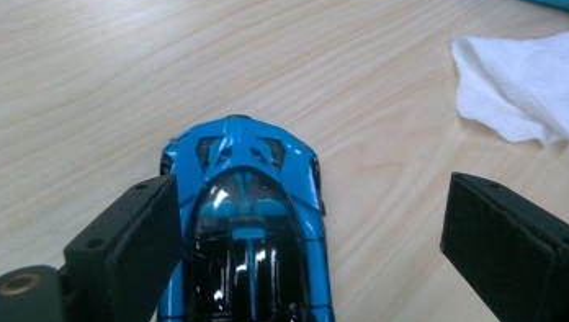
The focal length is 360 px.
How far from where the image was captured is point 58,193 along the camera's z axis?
0.149 m

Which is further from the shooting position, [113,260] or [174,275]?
[174,275]

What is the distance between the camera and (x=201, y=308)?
0.116 m

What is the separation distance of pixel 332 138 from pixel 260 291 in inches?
3.84

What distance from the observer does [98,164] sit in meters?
0.158

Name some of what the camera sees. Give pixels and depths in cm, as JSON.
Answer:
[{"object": "car", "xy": [250, 221], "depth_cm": 13.1}]

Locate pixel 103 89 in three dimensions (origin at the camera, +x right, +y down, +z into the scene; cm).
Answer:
(-9.0, -3.6, 17.6)

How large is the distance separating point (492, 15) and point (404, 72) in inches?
4.34

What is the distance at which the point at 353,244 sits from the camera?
16.6 centimetres

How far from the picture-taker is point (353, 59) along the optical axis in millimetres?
221

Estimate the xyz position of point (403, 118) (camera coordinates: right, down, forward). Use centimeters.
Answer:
(6.9, -2.5, 20.8)

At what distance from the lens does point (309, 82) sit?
0.206 metres

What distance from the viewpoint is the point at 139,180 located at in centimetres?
15.9

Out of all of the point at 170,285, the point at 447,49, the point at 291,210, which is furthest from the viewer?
the point at 447,49

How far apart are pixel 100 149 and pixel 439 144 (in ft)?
0.585

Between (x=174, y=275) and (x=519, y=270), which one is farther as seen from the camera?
(x=174, y=275)

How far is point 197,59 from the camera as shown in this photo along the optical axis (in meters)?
0.196

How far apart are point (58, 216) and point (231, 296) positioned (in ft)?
0.276
